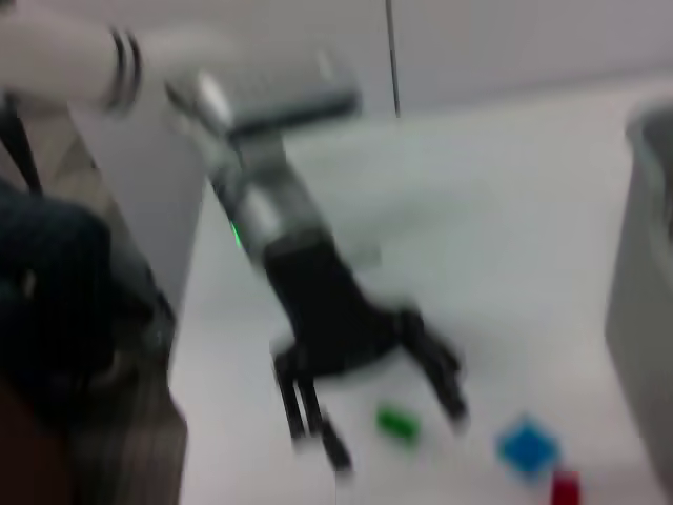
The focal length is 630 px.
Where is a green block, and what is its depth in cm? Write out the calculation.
Location: (396, 424)
Endpoints: (376, 413), (417, 432)
Apparent size = √((417 - 376)² + (432 - 413)²) = 45 px
Physical size ≈ 3.2 cm
Depth = focal length · physical size / apparent size = 630 · 3.2 / 45 = 44.8 cm
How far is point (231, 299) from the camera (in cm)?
58.7
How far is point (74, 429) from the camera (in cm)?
141.8
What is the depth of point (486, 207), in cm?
62.9
